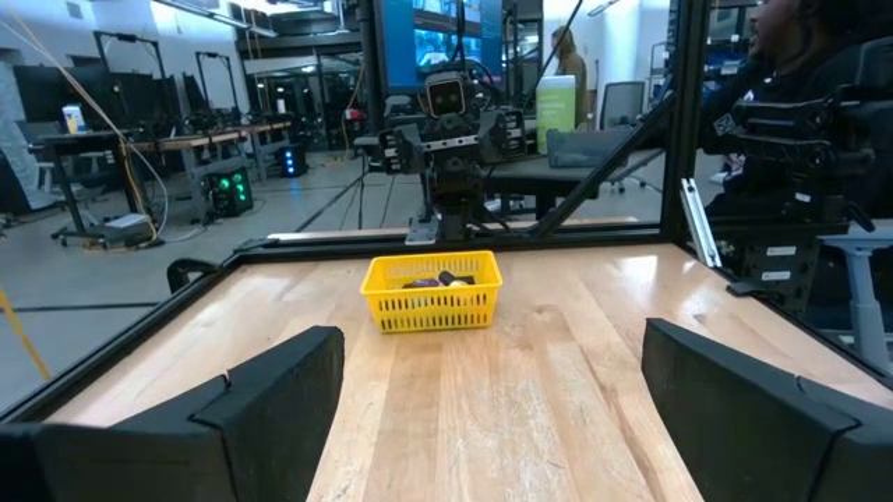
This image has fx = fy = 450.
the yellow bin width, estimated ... 6 inches
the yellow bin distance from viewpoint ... 19 inches
